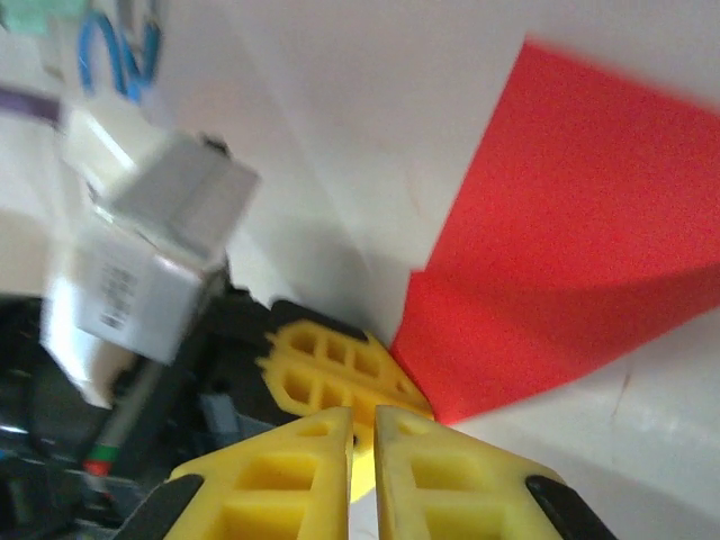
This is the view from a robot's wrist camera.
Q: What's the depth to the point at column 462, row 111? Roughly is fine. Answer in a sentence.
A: The point at column 462, row 111 is at a depth of 133 millimetres.
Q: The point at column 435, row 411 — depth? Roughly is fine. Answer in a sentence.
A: From the look of it, the point at column 435, row 411 is 158 millimetres from the camera.
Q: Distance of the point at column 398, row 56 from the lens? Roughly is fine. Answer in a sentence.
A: Relative to the camera, the point at column 398, row 56 sits at a depth of 148 millimetres.
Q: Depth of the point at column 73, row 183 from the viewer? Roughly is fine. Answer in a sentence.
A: From where the picture was taken, the point at column 73, row 183 is about 622 millimetres away.
